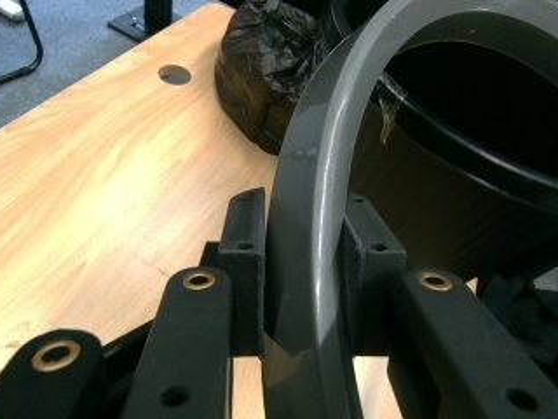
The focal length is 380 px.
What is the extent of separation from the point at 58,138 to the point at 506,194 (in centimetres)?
46.6

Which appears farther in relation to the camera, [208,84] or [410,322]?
[208,84]

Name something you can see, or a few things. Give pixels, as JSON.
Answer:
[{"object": "ring", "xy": [311, 217]}]

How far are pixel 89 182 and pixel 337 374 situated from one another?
42.4cm

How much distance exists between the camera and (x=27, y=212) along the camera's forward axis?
384 mm

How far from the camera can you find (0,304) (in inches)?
12.92

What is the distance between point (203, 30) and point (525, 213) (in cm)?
61.4

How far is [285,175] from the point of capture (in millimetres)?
95

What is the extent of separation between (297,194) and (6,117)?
1.419 meters

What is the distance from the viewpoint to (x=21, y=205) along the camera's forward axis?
387mm

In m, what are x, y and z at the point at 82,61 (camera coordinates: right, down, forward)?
(-0.749, -0.563, 1.406)

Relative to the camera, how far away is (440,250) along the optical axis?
10.45 inches

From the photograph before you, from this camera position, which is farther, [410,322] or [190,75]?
[190,75]

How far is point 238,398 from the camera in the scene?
34.0 cm

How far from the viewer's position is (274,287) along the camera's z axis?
8.6cm

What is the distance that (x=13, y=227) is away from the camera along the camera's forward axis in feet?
1.216

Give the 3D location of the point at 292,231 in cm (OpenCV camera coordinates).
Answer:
(0.3, 0.5, 8.7)

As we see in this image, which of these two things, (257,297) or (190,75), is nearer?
(257,297)
